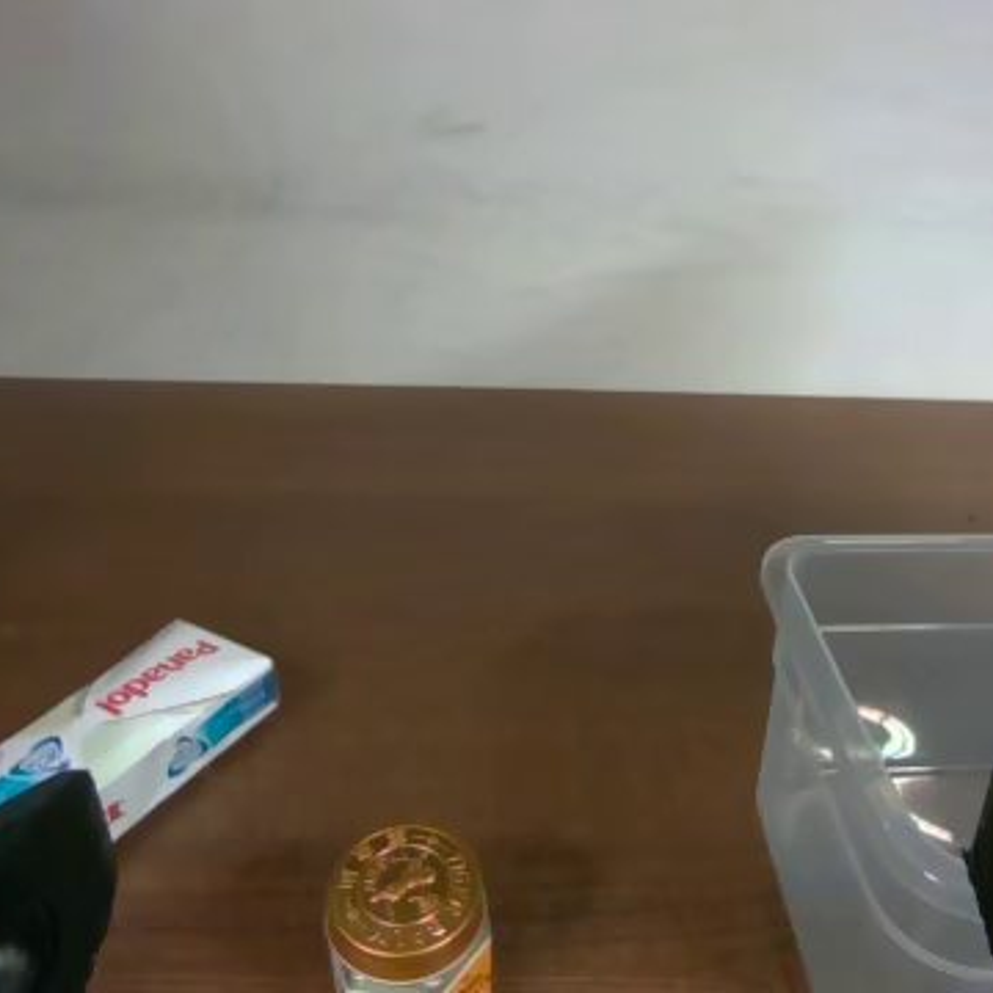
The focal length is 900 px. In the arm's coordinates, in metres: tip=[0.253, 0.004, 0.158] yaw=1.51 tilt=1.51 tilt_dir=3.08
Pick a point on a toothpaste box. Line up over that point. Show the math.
Toothpaste box: at (84, 746)
Where the gripper would land: below the image
Error right in the image ≈ -0.145 m
Error up in the image ≈ 0.144 m
Image right, in the arm's axes = (cos(yaw), sin(yaw)) = (cos(1.51), sin(1.51)) = (0.061, 0.998)
Image up, in the arm's axes = (-sin(yaw), cos(yaw)) = (-0.998, 0.061)
Move = error right × image right + error up × image up = -0.145 × (0.061, 0.998) + 0.144 × (-0.998, 0.061) = (-0.153, -0.136) m
Target = tip + move = (0.253, 0.004) + (-0.153, -0.136) = (0.100, -0.132) m
Distance to move = √((-0.153)² + (-0.136)²) = 0.205 m
Lined up already (within 0.02 m)? 0.205 ≥ 0.02, so no
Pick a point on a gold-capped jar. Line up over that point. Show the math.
Gold-capped jar: at (406, 906)
Where the gripper would land: below the image
Error right in the image ≈ -0.030 m
Error up in the image ≈ 0.075 m
Image right, in the arm's axes = (cos(yaw), sin(yaw)) = (cos(1.51), sin(1.51)) = (0.061, 0.998)
Image up, in the arm's axes = (-sin(yaw), cos(yaw)) = (-0.998, 0.061)
Move = error right × image right + error up × image up = -0.030 × (0.061, 0.998) + 0.075 × (-0.998, 0.061) = (-0.077, -0.025) m
Target = tip + move = (0.253, 0.004) + (-0.077, -0.025) = (0.176, -0.021) m
Distance to move = √((-0.077)² + (-0.025)²) = 0.081 m
Lined up already (within 0.02 m)? 0.081 ≥ 0.02, so no
